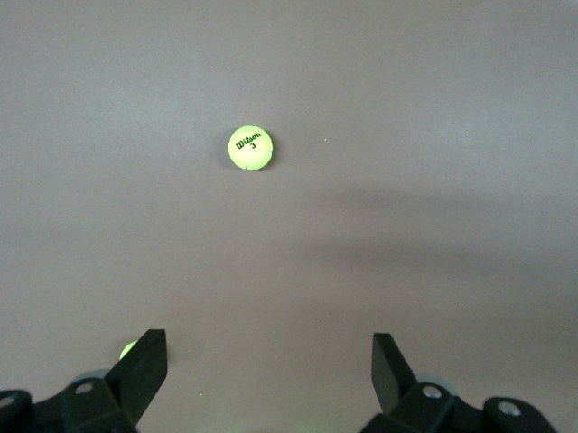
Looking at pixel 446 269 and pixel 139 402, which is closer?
pixel 139 402

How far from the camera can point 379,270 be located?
631 millimetres

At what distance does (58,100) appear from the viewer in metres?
0.56

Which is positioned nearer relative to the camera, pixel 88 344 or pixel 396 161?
pixel 396 161

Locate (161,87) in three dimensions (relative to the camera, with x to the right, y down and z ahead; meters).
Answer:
(-0.211, -0.214, 0.563)

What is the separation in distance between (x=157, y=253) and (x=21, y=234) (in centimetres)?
23.6

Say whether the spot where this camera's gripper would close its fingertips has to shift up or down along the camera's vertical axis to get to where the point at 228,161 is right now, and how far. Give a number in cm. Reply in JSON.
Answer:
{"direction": "up", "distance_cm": 16.2}

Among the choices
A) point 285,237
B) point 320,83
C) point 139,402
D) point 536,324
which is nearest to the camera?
point 139,402

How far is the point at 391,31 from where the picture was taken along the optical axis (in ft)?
1.82

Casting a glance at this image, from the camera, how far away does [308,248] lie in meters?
0.62

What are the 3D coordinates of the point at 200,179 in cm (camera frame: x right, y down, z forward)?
(-15.5, -6.8, 59.3)

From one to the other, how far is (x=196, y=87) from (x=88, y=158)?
21.7cm

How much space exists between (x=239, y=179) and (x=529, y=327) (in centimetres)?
61.1

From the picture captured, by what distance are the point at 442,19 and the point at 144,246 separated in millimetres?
623

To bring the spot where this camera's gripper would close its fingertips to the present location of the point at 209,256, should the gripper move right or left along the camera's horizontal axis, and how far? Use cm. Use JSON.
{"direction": "left", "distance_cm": 13.6}

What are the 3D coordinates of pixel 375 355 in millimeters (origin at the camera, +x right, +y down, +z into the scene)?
(37, 60, 155)

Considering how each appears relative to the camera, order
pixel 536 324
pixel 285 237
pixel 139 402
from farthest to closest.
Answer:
pixel 536 324 → pixel 285 237 → pixel 139 402

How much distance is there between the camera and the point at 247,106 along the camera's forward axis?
572 millimetres

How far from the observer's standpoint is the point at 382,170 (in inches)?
23.49

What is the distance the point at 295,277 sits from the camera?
62.9 cm

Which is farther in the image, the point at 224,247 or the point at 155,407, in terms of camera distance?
the point at 155,407

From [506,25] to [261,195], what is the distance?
1.581 ft

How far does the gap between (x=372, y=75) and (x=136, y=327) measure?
1.985 feet

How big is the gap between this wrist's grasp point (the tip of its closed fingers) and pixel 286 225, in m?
0.45

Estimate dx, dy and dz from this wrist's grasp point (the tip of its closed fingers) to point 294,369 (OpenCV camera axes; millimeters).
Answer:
(16, 222, 500)

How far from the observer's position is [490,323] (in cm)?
65.7

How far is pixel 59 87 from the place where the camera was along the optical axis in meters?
0.56
